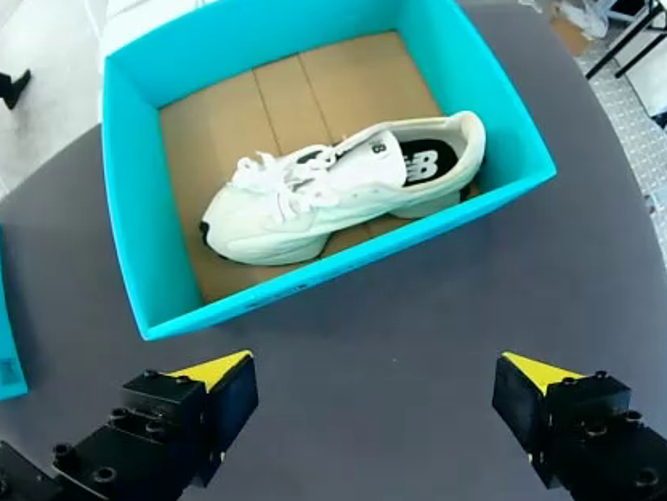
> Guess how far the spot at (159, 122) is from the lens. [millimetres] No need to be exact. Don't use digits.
three hundred ninety-one millimetres
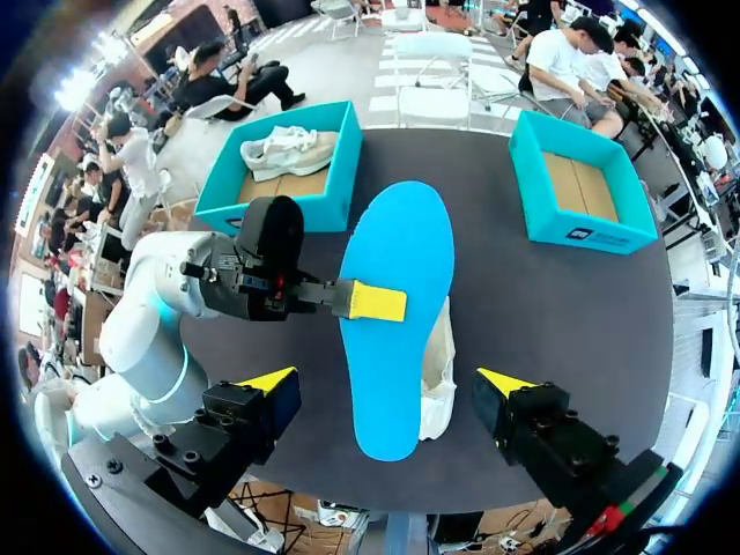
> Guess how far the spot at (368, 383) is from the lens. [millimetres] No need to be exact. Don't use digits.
one hundred eighty-five millimetres
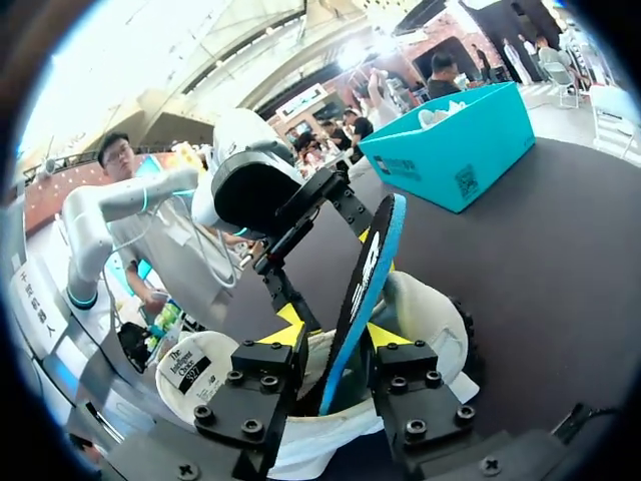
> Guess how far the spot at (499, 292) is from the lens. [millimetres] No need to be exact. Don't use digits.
one hundred sixty-four millimetres
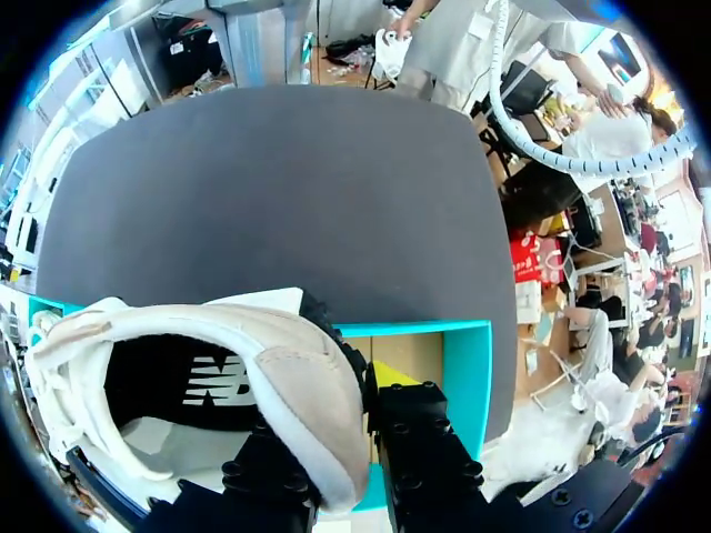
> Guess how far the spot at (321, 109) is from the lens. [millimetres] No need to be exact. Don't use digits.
four hundred ninety-two millimetres
